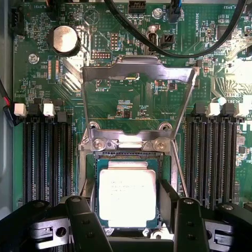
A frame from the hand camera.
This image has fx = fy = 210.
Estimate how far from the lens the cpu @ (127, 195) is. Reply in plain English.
From the lens, the cpu @ (127, 195) is about 137 mm away.
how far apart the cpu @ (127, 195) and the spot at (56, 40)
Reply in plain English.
A straight line from the cpu @ (127, 195) to the spot at (56, 40) would be 123 mm long.
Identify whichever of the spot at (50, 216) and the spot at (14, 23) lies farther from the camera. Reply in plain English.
In terms of distance to the camera, between the spot at (50, 216) and the spot at (14, 23) the larger belongs to the spot at (14, 23).
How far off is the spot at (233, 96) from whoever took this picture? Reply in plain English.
Measured from the camera, the spot at (233, 96) is 165 mm away.
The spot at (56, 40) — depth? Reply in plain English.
Looking through the camera, the spot at (56, 40) is about 151 mm away.
